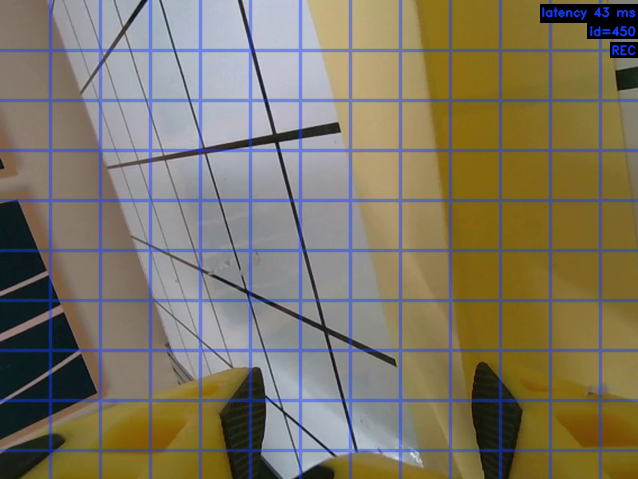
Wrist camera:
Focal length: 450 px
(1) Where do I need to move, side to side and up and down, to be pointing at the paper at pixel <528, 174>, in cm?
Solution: right by 4.0; up by 3.4
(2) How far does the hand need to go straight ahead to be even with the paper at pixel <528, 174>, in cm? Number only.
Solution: 3.6
